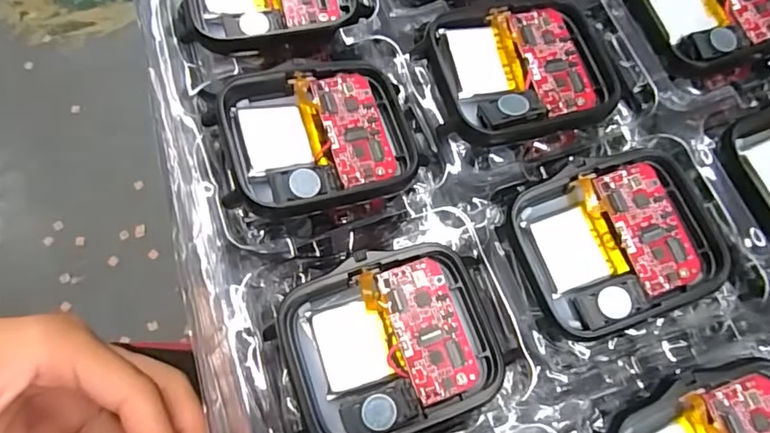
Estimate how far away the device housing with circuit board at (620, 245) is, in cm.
12.1
